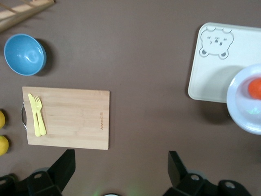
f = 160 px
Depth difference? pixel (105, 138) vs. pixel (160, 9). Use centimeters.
9.5
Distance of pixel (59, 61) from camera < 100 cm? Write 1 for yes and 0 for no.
1
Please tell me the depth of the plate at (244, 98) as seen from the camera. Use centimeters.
57.7
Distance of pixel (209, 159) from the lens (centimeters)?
64.4
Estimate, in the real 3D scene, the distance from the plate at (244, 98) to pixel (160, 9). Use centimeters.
44.0
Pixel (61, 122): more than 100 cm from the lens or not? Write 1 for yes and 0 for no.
0
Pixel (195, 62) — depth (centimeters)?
56.5
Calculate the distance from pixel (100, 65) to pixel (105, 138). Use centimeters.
28.0
